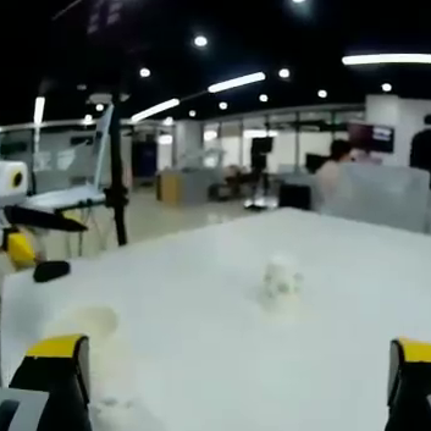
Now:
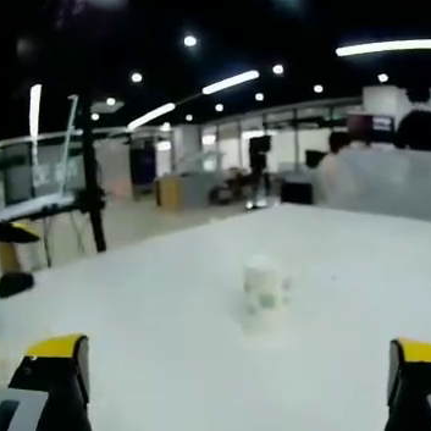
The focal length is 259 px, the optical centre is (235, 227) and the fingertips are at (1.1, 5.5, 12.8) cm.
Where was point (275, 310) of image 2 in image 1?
[279, 310]
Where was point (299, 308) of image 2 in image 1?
[301, 309]
